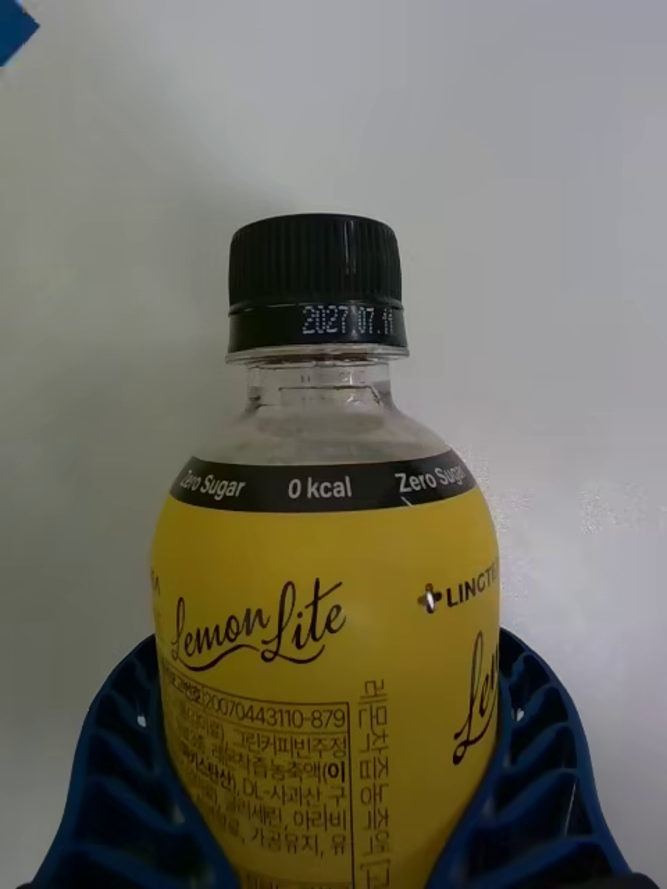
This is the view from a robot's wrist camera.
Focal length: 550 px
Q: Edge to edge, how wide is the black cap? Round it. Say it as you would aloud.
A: Three centimetres
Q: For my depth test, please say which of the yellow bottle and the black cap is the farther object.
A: The black cap
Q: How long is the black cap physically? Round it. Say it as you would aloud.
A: Four centimetres
